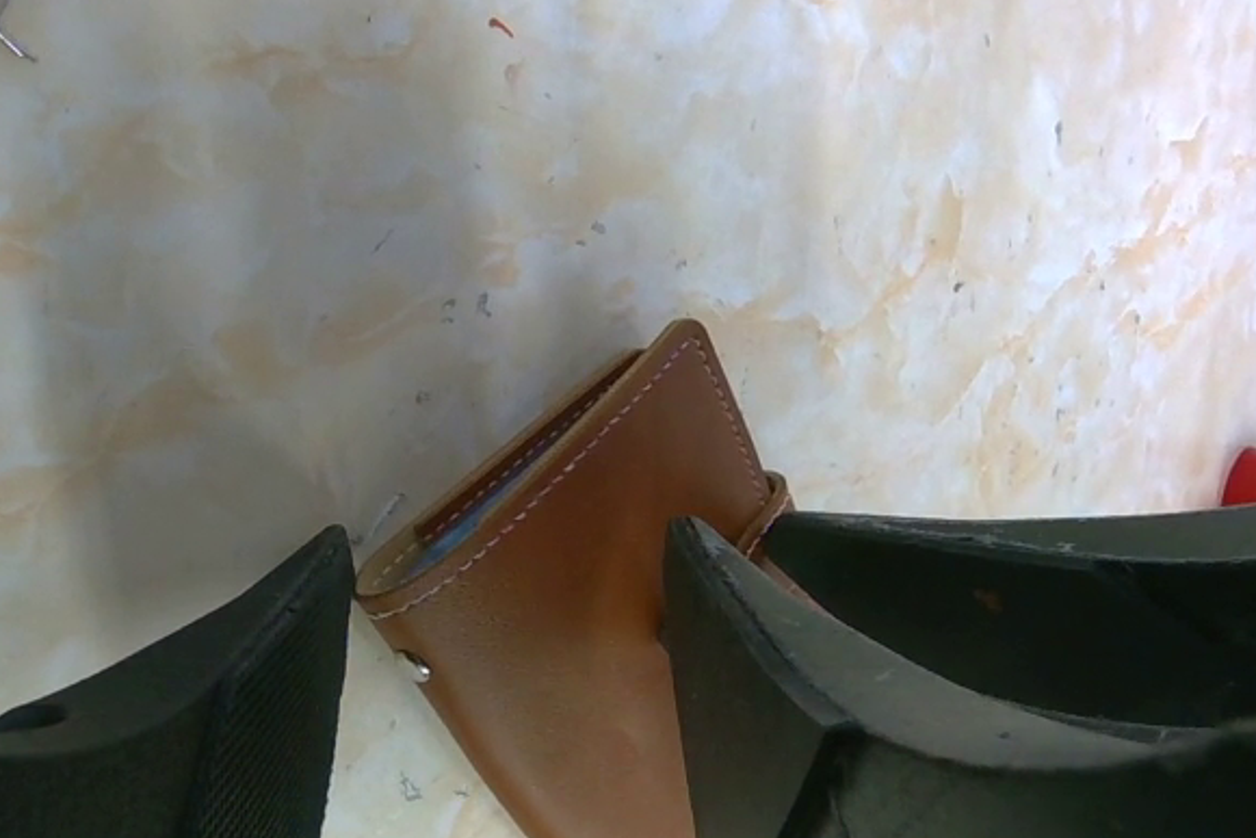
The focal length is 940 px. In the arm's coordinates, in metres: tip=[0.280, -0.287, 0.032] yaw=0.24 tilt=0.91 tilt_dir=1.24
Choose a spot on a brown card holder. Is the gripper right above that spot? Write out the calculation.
Brown card holder: pixel (512, 592)
Going straight down, the gripper lands at: (511, 541)
Offset right in the picture ~ 0.001 m
Offset up in the picture ~ -0.008 m
Picture right, in the arm's axes = (cos(yaw), sin(yaw)) = (cos(0.24), sin(0.24)) = (0.971, 0.238)
Picture up, in the arm's axes = (-sin(yaw), cos(yaw)) = (-0.238, 0.971)
Move = offset right * picture right + offset up * picture up = 0.001 * (0.971, 0.238) + (-0.008) * (-0.238, 0.971) = (0.003, -0.008) m
New position = tip + move = (0.280, -0.287) + (0.003, -0.008) = (0.283, -0.295) m
Distance to move = sqrt(0.003**2 + (-0.008)**2) = 0.009 m
Lined up (within 0.02 m)? 0.009 < 0.02, so yes
